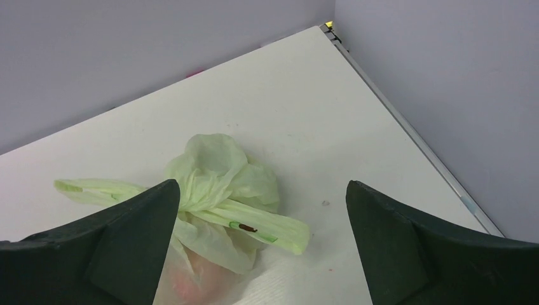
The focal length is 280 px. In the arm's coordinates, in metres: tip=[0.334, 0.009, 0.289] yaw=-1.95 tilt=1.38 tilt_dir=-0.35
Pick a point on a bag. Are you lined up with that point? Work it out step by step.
Bag: at (219, 190)
Spot straight below the gripper: (291, 250)
Gap right in the image ≈ -0.077 m
Gap up in the image ≈ 0.060 m
Image right, in the arm's axes = (cos(yaw), sin(yaw)) = (cos(-1.95), sin(-1.95)) = (-0.370, -0.929)
Image up, in the arm's axes = (-sin(yaw), cos(yaw)) = (0.929, -0.370)
Move = gap right × image right + gap up × image up = -0.077 × (-0.370, -0.929) + 0.060 × (0.929, -0.370) = (0.084, 0.049) m
New position = tip + move = (0.334, 0.009) + (0.084, 0.049) = (0.418, 0.058) m
Distance to move = √(0.084² + 0.049²) = 0.097 m
Lined up (within 0.02 m)? 0.097 ≥ 0.02, so no
